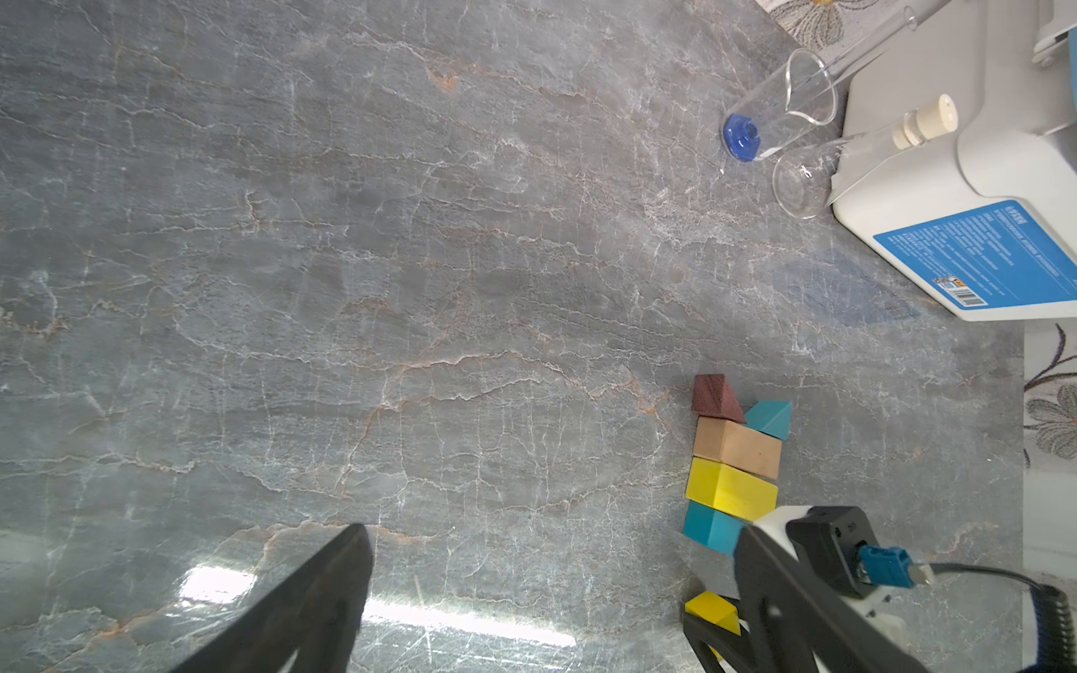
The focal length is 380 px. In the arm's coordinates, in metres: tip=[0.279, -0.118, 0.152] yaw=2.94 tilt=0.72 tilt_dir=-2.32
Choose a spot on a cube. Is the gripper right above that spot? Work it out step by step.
Cube: pixel (714, 611)
Spot straight below the gripper: (448, 455)
Gap right in the picture: about 0.177 m
Gap up in the picture: about -0.107 m
Picture right, in the arm's axes = (cos(yaw), sin(yaw)) = (cos(2.94), sin(2.94)) = (-0.980, 0.200)
Picture up, in the arm's axes = (-sin(yaw), cos(yaw)) = (-0.200, -0.980)
Move = gap right * picture right + gap up * picture up = 0.177 * (-0.980, 0.200) + (-0.107) * (-0.200, -0.980) = (-0.152, 0.140) m
Target = tip + move = (0.279, -0.118) + (-0.152, 0.140) = (0.127, 0.022) m
Distance to move = sqrt((-0.152)^2 + 0.140^2) = 0.207 m
Lined up (within 0.02 m)? 0.207 >= 0.02, so no
